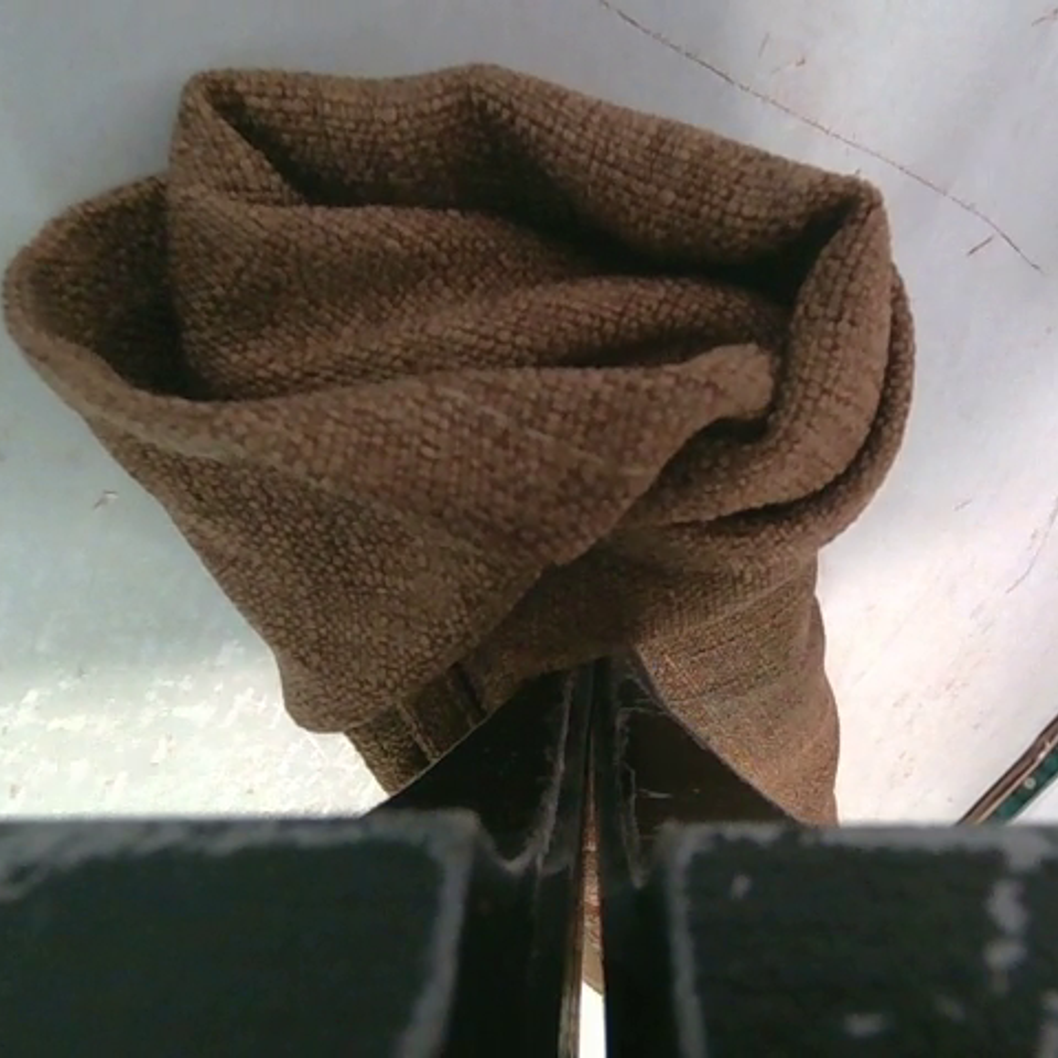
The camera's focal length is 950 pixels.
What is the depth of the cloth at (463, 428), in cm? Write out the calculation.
Physical size ≈ 7.6 cm
Edges: (63, 397), (887, 462)
Size in pixels = √((887 − 63)² + (462 − 397)²) = 827 px
Distance from the camera = focal length × physical size ÷ size in pixels = 950 × 7.6 ÷ 827 = 8.7 cm
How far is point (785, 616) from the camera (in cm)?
15.7
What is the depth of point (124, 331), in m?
0.08
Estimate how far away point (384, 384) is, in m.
0.08
